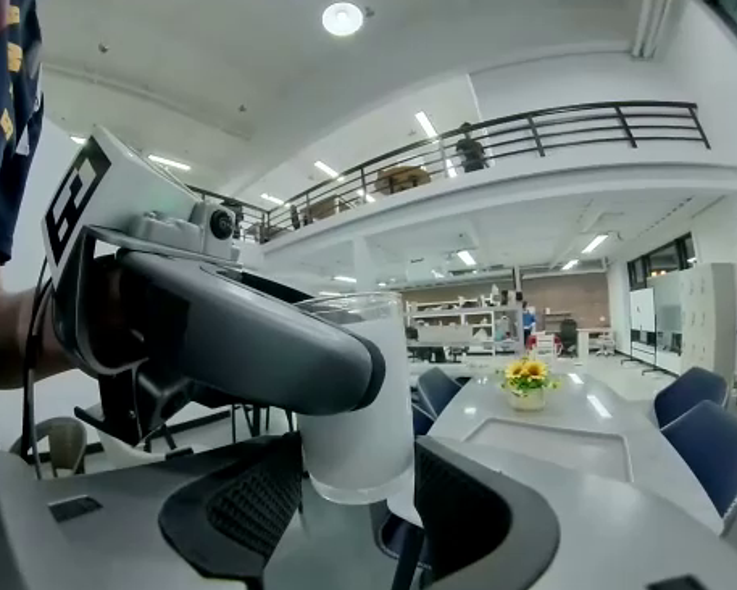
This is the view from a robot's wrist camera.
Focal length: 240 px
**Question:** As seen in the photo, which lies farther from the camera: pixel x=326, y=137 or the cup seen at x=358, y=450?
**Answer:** Pixel x=326, y=137

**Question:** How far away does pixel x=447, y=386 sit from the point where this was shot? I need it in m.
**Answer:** ~1.172 m

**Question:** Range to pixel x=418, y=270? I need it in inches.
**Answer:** ~133.0 in

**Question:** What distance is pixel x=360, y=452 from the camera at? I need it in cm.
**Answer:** ~8.9 cm

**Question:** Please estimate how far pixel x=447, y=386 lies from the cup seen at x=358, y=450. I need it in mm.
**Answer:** ~1227 mm

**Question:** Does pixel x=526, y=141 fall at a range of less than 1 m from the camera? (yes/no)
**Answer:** No

